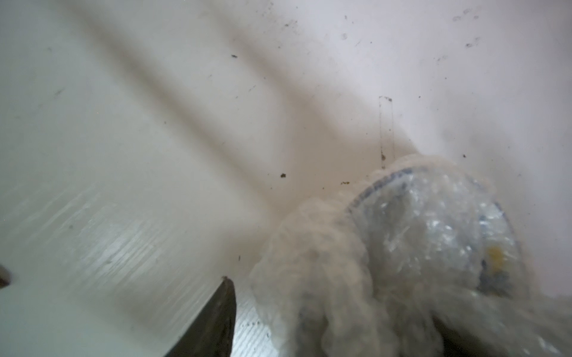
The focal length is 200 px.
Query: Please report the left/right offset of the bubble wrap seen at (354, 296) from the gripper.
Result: Best guess: 27 millimeters to the right.
